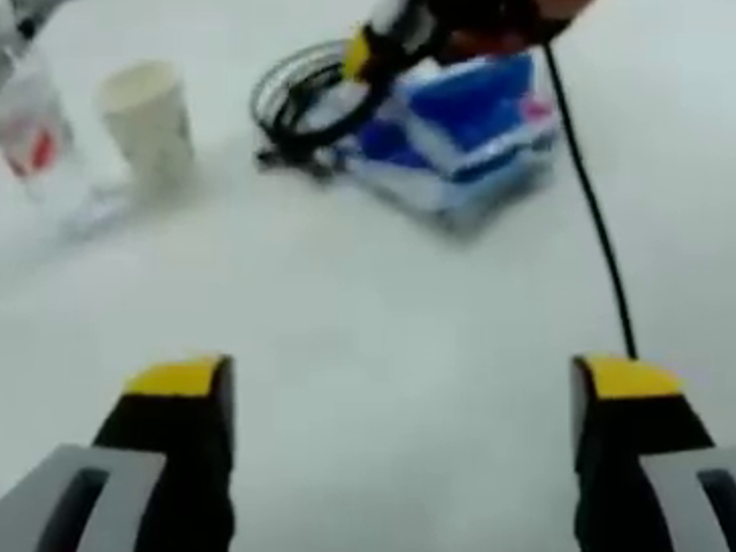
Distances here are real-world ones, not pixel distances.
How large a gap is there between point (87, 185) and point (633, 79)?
55.1 cm

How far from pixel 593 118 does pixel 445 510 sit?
1.136ft

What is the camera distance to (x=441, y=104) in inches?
11.00

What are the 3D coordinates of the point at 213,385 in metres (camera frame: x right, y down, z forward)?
(-0.038, 0.028, 0.100)

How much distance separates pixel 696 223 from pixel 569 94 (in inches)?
7.33

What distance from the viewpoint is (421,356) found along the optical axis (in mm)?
218

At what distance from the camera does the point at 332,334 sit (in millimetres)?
227

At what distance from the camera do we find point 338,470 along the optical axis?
0.185 meters

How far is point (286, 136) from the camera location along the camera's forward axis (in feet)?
0.959

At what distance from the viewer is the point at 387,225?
0.270 m

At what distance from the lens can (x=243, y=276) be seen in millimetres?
249

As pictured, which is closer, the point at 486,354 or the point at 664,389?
the point at 664,389

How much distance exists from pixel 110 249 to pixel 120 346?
78 mm

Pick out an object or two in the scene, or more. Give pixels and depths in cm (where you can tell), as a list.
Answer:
- white round table [407, 294]: 24.0 cm
- paper cup [150, 122]: 24.3 cm
- red label [45, 142]: 20.4 cm
- thin black cord [595, 215]
- coiled black cable [290, 102]

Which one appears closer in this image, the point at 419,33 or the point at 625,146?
the point at 419,33

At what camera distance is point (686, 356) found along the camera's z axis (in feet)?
0.657

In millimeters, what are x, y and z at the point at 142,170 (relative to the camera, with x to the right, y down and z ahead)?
(-164, -67, 273)

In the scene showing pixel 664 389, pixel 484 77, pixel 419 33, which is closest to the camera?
pixel 664 389
